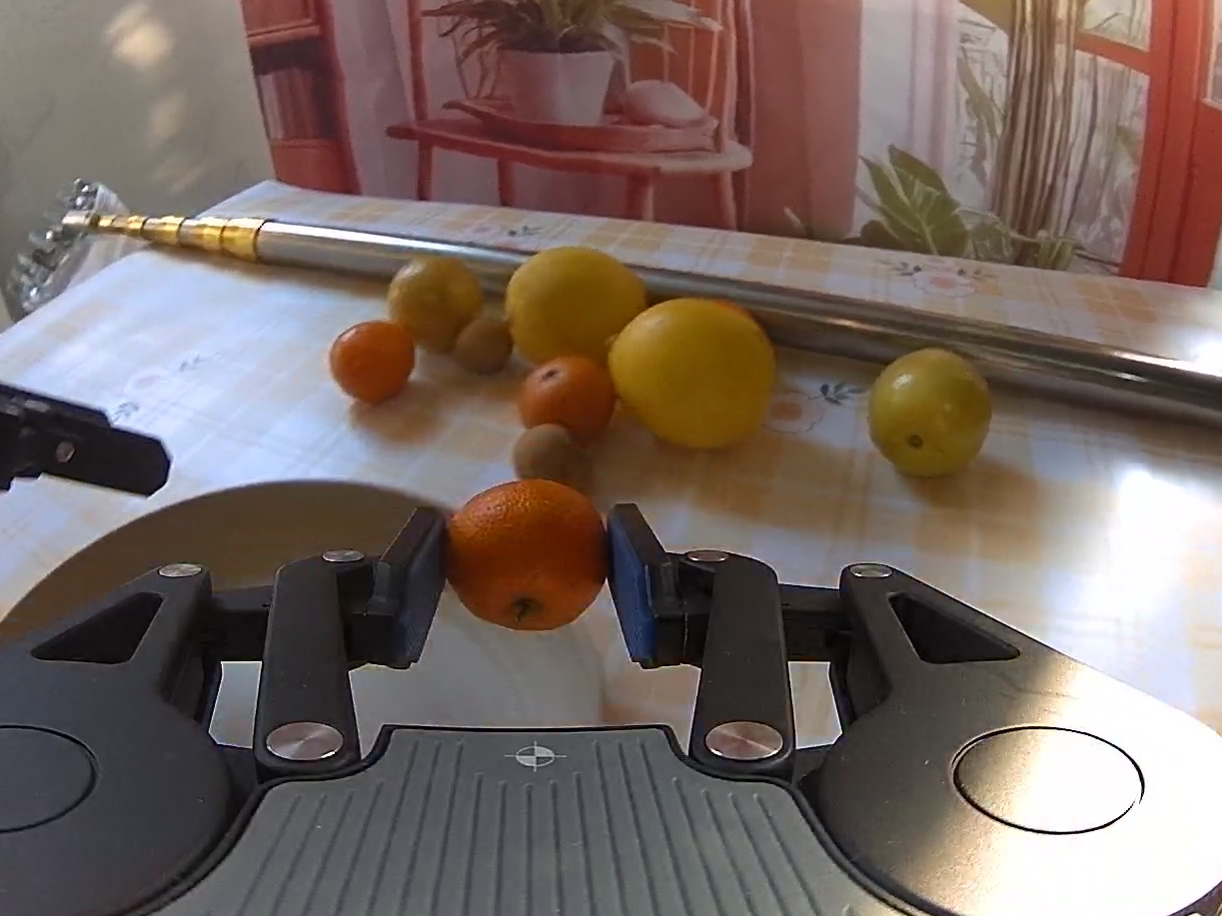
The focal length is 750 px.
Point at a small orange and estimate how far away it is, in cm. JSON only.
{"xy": [524, 548], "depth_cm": 11.9}
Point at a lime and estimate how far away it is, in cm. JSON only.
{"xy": [929, 405], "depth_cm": 23.1}
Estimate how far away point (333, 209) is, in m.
0.587
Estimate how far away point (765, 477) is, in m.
0.265
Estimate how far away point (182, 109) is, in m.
1.219
